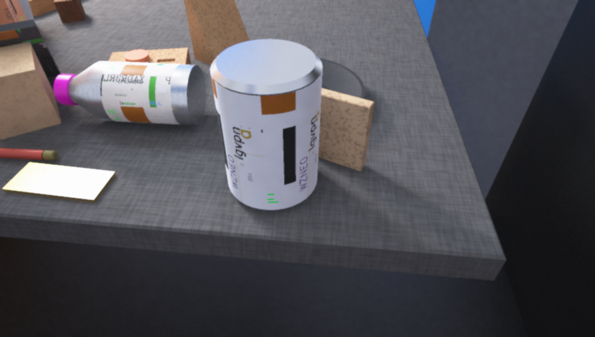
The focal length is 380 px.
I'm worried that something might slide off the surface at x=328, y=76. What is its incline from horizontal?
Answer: ~25°
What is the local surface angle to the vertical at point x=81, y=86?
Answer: ~34°
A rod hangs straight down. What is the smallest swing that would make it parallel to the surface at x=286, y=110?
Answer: ~0°
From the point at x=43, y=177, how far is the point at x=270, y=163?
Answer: ~204 mm
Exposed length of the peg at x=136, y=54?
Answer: ~6 mm
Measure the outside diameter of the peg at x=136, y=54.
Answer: ~27 mm
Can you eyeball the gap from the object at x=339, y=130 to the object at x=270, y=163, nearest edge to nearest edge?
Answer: ~10 mm
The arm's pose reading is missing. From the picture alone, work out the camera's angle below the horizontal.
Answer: ~42°
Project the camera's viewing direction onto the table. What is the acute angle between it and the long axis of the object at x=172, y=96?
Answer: ~85°
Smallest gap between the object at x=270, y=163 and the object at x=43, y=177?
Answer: ~99 mm
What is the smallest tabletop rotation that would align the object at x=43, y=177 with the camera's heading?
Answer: ~81°
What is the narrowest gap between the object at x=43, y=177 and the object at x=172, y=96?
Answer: ~59 mm
